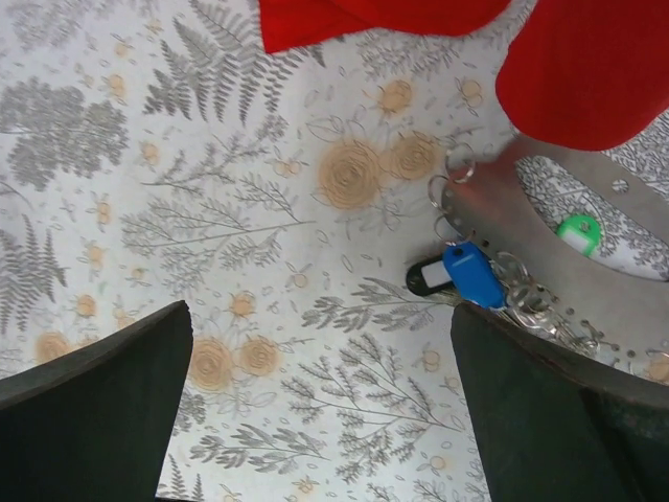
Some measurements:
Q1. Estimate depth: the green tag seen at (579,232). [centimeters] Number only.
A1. 26.1

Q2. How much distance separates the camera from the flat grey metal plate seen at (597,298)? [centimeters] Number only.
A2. 26.2

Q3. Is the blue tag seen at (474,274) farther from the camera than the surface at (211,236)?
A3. nope

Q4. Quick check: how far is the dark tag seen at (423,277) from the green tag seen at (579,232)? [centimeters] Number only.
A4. 9.1

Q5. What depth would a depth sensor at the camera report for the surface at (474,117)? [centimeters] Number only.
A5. 27.3

